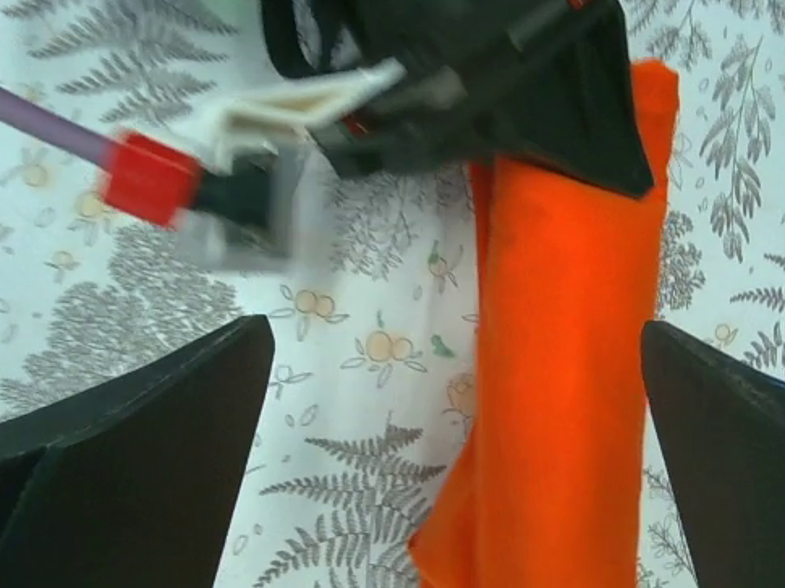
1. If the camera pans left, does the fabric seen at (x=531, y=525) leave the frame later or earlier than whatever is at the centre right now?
Earlier.
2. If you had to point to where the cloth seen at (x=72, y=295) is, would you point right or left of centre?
Left.
